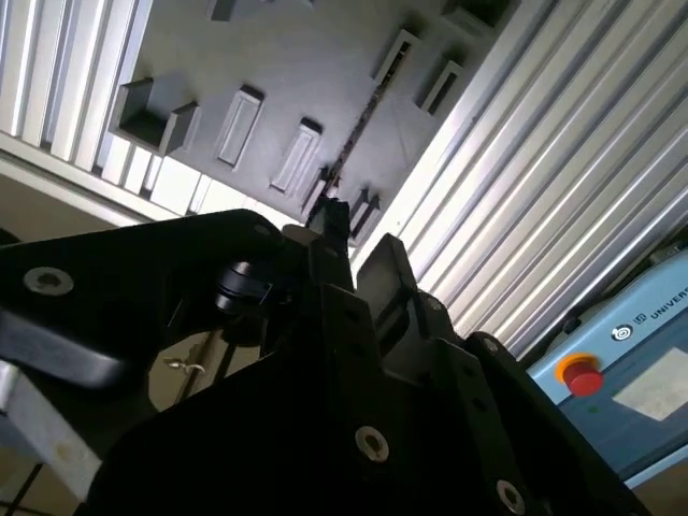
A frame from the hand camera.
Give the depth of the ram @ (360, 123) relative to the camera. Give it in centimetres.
Approximately 30.6 centimetres.
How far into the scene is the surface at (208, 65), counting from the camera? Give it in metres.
0.290 metres from the camera.
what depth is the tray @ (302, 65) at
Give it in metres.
The camera is 0.289 metres from the tray @ (302, 65).
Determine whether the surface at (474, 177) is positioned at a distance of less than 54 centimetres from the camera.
Yes.
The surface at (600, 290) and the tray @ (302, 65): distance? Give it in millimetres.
Looks like 319 millimetres.
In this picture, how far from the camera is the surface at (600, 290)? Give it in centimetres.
38.0 centimetres or so.
